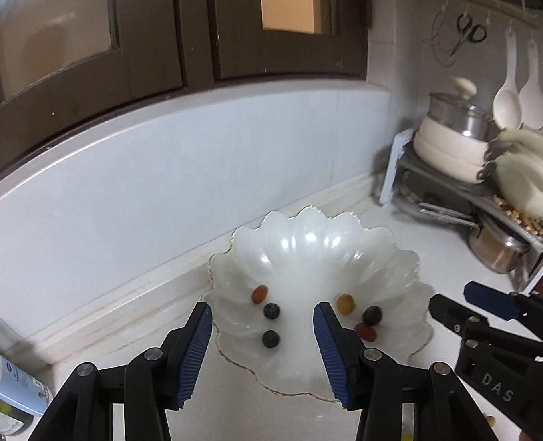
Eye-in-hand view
Query: What is the distance between the camera and pixel [284, 386], in mm?
Result: 192
Query: Quick one: depth of pixel [462, 187], in mm?
Result: 340
Query: the depth at pixel [217, 79], in mm?
Result: 297
Query: Is pixel [258, 278] more than 600 mm from where the picture was taken? (Y/N)
Result: N.
Query: what depth is pixel [382, 379] at
Measure in mm.
Result: 58
Query: Can you tell how far pixel [265, 385] is from the camera, in mm?
Result: 179
